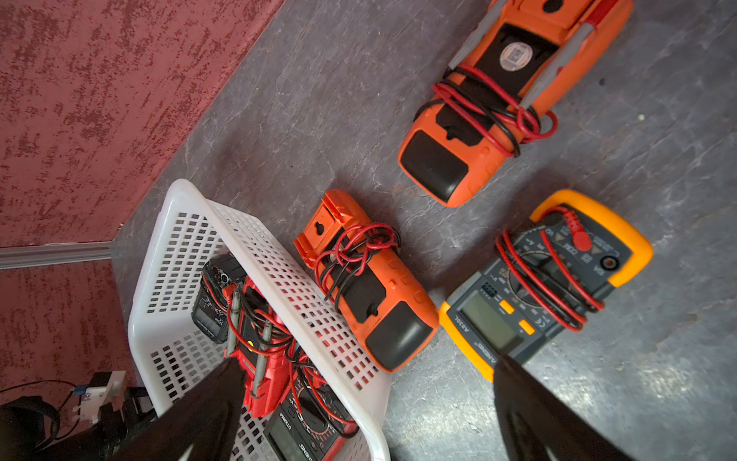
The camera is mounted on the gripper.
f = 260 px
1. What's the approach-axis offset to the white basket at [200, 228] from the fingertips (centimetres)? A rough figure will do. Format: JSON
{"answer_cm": 24}
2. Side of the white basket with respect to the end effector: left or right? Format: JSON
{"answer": "left"}
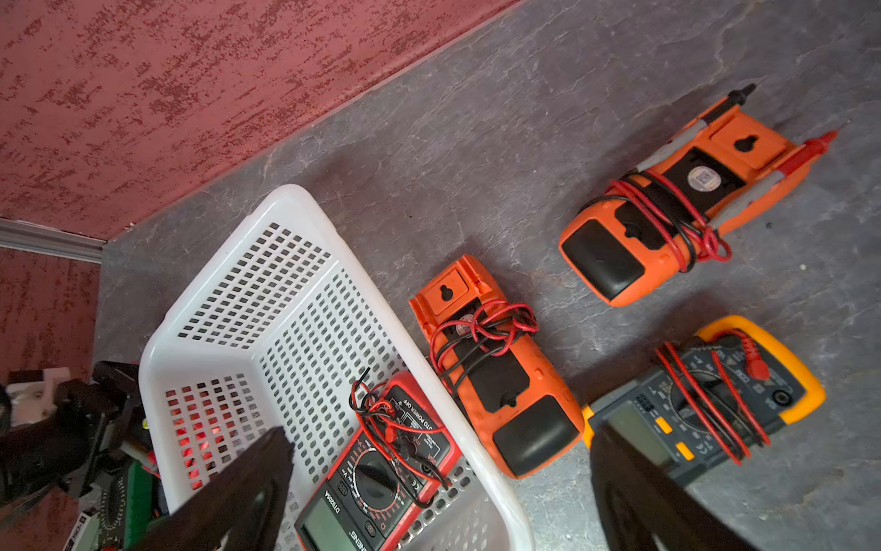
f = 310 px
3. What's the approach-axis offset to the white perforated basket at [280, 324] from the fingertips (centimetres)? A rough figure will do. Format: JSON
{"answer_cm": 26}
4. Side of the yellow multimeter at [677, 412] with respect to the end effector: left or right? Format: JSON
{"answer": "right"}
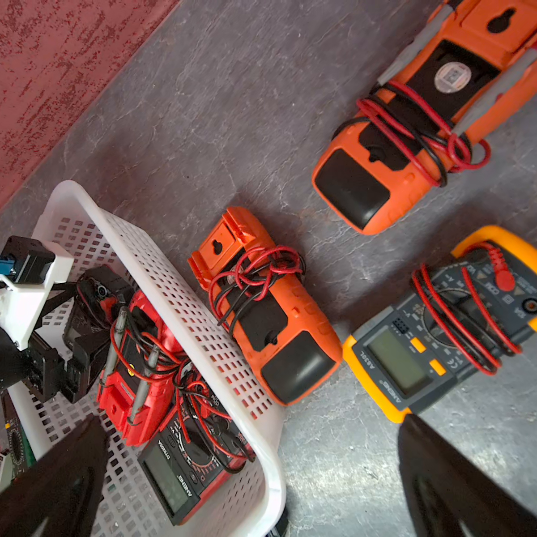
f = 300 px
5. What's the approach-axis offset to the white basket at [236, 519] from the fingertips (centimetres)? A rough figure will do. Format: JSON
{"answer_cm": 6}
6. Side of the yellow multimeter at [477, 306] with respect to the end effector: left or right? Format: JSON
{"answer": "right"}
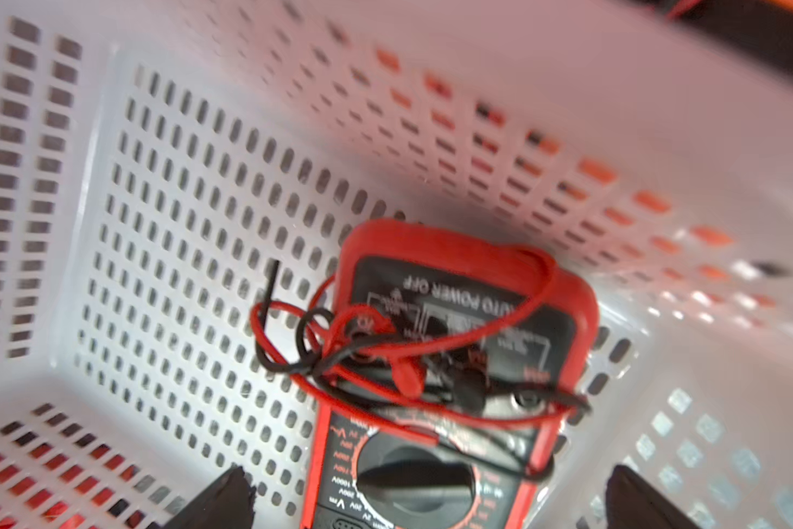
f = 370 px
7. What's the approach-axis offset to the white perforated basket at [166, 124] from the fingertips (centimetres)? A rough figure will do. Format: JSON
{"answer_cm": 13}
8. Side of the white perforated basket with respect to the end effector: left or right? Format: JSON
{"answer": "left"}
